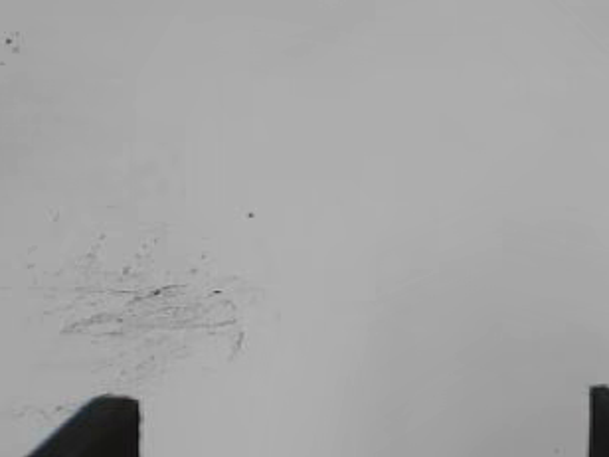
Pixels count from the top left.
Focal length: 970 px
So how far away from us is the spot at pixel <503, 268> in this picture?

About 42 centimeters

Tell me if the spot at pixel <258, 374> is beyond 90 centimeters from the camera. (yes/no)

No

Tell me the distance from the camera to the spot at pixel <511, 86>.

About 49 centimeters

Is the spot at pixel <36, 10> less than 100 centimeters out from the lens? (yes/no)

Yes

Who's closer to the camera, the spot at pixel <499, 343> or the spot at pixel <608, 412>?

The spot at pixel <608, 412>

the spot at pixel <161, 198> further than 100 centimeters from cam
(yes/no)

No

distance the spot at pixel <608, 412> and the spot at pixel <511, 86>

About 40 centimeters

